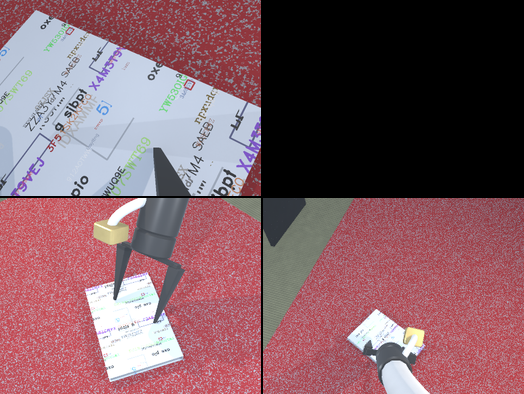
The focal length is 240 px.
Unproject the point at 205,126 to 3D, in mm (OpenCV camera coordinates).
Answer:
(39, 15, 121)

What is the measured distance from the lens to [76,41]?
0.164m

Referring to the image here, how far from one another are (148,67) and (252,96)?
0.063m

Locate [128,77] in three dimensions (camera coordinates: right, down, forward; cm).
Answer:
(-0.1, -1.2, 14.3)

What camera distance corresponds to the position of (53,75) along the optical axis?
15.7cm

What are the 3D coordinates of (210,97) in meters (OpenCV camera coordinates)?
(0.043, 0.000, 0.126)

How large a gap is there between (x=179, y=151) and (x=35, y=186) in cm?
7.8

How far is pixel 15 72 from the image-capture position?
0.541 ft

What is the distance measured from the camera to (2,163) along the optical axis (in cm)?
13.9

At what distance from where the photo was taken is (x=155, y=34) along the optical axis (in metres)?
0.170

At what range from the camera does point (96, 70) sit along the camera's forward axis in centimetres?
15.1

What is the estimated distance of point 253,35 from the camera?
15.2cm

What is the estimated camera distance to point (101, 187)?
12.1 centimetres

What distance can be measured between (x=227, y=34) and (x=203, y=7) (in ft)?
0.095

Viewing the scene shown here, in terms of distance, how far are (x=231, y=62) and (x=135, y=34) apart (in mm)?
70

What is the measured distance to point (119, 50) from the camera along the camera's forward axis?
0.502 feet

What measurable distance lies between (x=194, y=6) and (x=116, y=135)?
0.111m
